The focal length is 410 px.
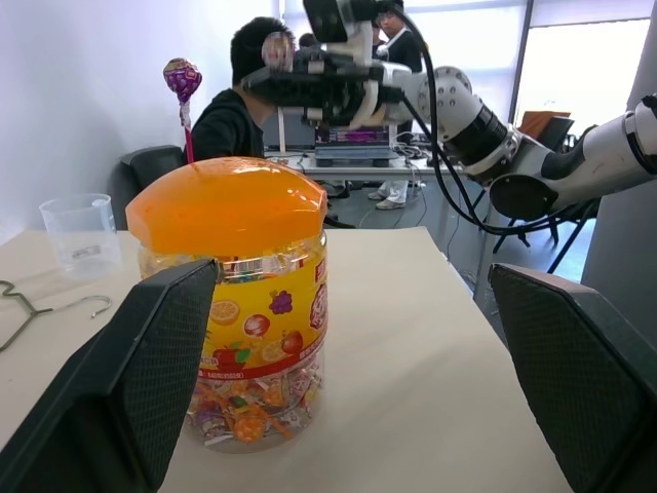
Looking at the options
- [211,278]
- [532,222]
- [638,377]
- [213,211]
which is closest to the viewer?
[638,377]

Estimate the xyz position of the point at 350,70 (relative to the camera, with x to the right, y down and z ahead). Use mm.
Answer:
(19, -147, 333)

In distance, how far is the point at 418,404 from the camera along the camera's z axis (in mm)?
345

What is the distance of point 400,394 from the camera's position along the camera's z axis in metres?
0.36

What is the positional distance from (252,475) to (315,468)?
0.147 feet

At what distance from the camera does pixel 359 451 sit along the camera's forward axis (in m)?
0.30

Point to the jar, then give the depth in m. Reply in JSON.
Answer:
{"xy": [240, 308], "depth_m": 0.267}

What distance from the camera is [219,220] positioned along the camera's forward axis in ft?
0.82

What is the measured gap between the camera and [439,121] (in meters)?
0.39

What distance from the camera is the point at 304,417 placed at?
31.4cm

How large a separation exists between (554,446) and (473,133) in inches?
14.54

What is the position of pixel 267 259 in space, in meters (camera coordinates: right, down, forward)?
(-0.039, 0.007, 0.264)

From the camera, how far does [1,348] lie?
420 millimetres

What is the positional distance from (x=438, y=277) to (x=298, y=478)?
0.36 m

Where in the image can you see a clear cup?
[77,232]

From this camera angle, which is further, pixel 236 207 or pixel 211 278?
pixel 236 207

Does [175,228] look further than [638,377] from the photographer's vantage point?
Yes

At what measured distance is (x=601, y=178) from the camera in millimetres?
364
